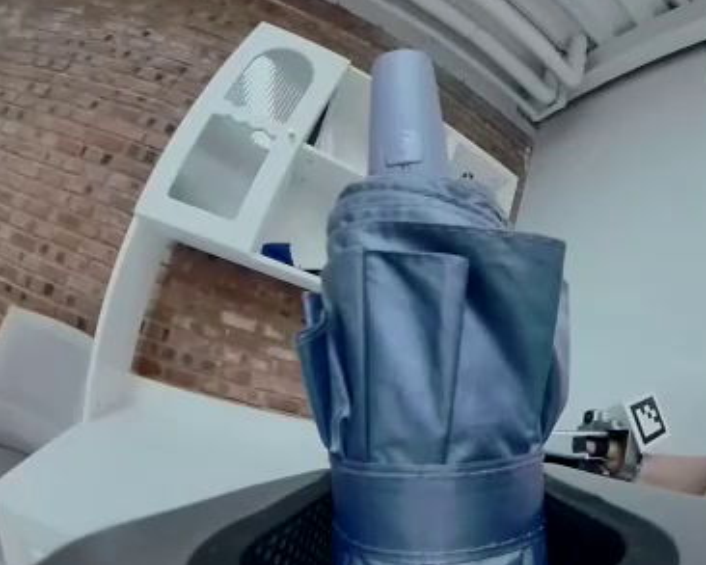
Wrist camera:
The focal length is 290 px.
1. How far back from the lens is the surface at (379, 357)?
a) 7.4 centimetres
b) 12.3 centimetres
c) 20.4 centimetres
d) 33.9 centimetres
a) 7.4 centimetres
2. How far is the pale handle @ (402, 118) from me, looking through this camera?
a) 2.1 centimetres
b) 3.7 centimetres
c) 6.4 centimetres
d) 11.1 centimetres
d) 11.1 centimetres
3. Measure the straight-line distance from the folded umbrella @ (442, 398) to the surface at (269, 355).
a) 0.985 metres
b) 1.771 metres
a) 0.985 metres
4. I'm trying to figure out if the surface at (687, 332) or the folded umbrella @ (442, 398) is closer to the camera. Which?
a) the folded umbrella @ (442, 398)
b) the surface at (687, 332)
a) the folded umbrella @ (442, 398)
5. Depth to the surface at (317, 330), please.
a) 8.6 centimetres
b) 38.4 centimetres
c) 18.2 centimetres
a) 8.6 centimetres
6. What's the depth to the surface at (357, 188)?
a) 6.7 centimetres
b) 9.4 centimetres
b) 9.4 centimetres
